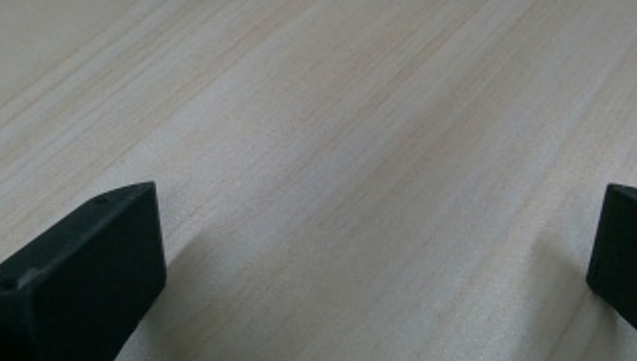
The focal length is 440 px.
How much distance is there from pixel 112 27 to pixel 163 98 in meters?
0.03

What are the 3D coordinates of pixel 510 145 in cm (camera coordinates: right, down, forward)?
(4.9, -0.9, 11.1)

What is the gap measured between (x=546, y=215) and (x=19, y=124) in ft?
0.44

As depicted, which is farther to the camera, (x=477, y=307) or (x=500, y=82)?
(x=500, y=82)

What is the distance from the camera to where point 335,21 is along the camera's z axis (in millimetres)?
130

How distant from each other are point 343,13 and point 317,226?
0.07m

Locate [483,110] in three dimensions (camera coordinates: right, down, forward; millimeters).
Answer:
(44, -19, 115)

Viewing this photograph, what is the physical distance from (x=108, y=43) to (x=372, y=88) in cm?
7.7

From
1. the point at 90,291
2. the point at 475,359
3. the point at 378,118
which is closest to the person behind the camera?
the point at 90,291

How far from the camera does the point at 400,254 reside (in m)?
0.10

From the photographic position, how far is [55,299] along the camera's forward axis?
0.197 ft

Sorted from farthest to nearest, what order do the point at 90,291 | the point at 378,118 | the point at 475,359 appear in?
the point at 378,118 > the point at 475,359 > the point at 90,291

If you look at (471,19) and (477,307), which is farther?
(471,19)

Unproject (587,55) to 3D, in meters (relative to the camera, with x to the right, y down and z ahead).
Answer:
(0.078, -0.036, 0.122)

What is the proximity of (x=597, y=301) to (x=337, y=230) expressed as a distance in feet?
0.19

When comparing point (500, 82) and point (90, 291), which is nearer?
point (90, 291)

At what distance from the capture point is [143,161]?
11.2cm

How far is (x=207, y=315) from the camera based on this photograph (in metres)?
0.10

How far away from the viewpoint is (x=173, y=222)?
105 millimetres

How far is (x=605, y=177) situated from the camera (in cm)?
10.6

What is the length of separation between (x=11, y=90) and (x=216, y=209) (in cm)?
6.9

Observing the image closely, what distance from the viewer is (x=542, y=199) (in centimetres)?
10.4

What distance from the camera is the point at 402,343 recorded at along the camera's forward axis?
9.2 centimetres
